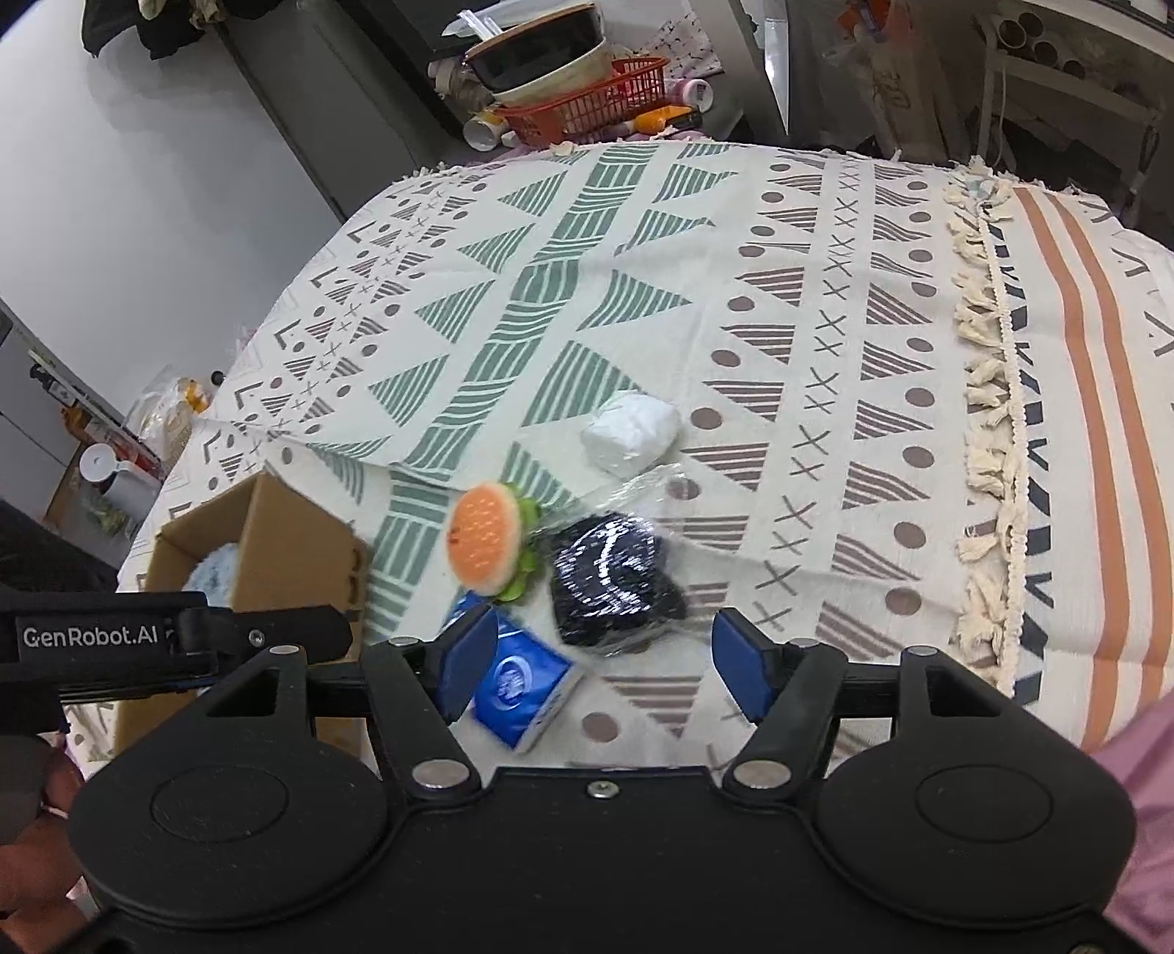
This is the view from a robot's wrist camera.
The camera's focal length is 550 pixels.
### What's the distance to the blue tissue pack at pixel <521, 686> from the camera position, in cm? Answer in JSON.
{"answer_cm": 24.4}

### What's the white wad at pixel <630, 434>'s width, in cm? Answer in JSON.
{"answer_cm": 5.4}

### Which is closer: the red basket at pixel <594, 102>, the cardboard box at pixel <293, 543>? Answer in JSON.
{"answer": "cardboard box"}

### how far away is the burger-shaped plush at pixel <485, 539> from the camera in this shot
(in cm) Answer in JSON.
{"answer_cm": 27.7}

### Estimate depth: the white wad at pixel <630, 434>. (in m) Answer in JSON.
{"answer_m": 0.287}

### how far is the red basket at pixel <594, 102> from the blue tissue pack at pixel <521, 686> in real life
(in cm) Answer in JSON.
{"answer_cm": 61.2}

